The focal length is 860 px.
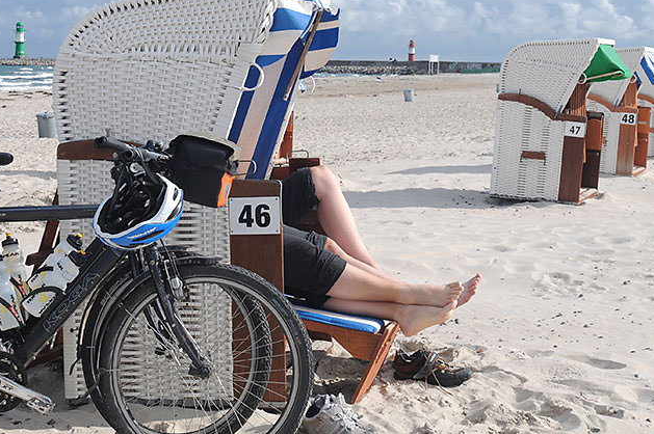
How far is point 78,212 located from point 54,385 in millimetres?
1092

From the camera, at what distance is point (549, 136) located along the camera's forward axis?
9125mm

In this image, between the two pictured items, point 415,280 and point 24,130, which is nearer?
point 415,280

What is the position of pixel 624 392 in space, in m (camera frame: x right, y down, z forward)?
(1.26, 0.75, 3.83)

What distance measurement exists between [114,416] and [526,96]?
23.4 ft

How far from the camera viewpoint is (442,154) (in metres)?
13.8

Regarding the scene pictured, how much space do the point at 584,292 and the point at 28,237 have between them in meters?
4.29

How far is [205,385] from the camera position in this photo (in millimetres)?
3214

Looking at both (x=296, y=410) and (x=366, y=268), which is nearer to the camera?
(x=296, y=410)

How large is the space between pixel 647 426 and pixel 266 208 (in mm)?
1699

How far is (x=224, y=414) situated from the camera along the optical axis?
10.4 feet

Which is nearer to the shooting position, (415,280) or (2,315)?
(2,315)

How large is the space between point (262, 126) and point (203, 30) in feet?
2.02

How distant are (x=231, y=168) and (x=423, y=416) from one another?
4.45 ft

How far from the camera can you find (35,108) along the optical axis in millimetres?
24354

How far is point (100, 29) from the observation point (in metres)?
3.50

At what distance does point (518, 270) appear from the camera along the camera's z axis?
612 centimetres

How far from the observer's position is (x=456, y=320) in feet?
16.3

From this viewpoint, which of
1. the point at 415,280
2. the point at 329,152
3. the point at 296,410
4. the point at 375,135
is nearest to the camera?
the point at 296,410

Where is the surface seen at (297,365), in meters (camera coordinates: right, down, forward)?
(-0.10, 0.50, 2.93)

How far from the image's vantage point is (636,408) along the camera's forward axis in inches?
145

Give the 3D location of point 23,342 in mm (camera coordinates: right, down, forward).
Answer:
(-1090, 452, 3038)

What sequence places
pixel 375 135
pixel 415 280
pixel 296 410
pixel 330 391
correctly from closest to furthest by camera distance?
1. pixel 296 410
2. pixel 330 391
3. pixel 415 280
4. pixel 375 135
